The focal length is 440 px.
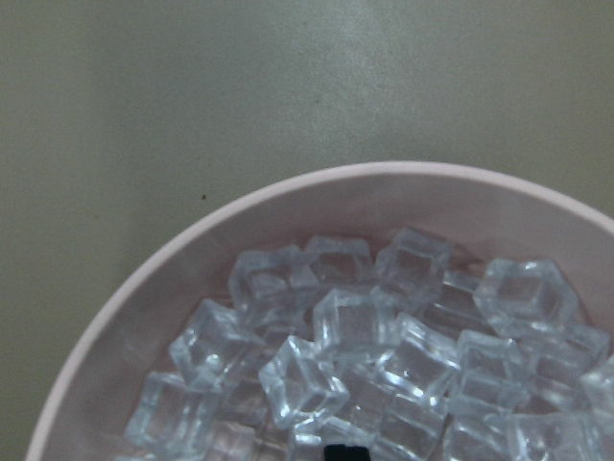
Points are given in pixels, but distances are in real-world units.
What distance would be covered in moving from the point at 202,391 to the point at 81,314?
0.098 metres

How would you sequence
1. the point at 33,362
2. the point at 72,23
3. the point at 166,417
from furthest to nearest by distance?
the point at 72,23, the point at 33,362, the point at 166,417

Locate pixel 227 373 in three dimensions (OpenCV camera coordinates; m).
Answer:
(-0.028, 0.051, 0.156)

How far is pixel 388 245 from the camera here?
16.8 centimetres

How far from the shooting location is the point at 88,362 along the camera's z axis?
154mm

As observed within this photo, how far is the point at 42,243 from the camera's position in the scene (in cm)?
22.2

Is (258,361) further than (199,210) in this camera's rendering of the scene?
No

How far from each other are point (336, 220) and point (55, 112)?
0.539ft

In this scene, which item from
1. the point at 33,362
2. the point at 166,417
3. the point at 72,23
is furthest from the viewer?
the point at 72,23

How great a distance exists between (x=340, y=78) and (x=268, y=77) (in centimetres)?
3.7

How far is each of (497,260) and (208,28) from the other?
0.606ft

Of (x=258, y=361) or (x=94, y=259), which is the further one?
(x=94, y=259)

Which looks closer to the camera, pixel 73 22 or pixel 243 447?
pixel 243 447

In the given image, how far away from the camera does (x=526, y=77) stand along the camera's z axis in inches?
8.86

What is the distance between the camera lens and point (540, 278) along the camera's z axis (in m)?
0.145

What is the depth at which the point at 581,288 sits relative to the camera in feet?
0.463

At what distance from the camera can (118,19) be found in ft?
0.775

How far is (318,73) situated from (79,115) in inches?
4.96

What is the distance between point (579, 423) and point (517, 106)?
0.148 meters

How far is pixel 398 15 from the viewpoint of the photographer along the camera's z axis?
231 millimetres

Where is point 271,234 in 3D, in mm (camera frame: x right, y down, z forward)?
(-15, 2, 183)

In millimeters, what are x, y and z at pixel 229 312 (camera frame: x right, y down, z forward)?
(-28, 30, 157)

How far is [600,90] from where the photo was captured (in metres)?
0.223
